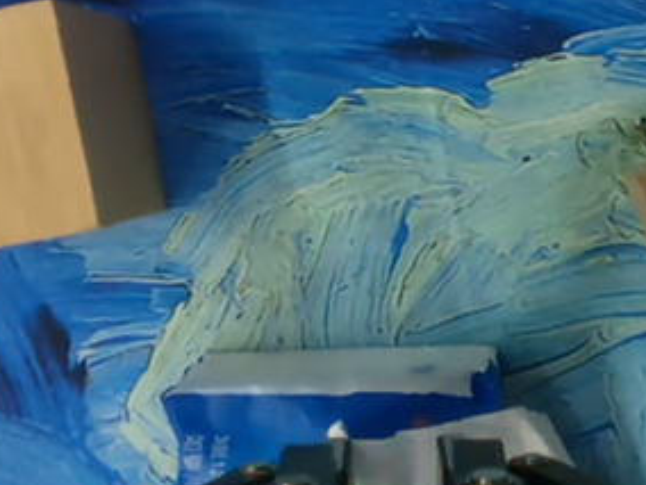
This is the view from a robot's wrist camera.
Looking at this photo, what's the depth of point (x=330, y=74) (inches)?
12.3 in
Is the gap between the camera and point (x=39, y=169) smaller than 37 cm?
Yep
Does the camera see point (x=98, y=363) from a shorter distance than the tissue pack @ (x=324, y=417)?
Nope
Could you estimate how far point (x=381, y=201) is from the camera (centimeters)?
31.7 cm
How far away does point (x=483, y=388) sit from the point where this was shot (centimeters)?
28.9 cm
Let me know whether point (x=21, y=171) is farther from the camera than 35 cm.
Nope
